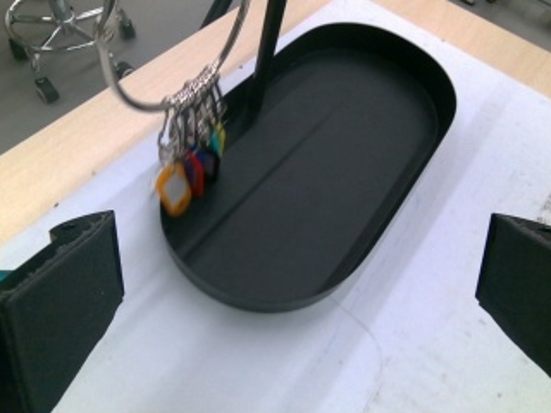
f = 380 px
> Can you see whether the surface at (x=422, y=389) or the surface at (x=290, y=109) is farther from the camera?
the surface at (x=290, y=109)
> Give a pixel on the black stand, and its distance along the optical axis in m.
(x=266, y=59), 0.275m
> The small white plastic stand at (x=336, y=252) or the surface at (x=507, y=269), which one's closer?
not in view
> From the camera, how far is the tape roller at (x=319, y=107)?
not in view
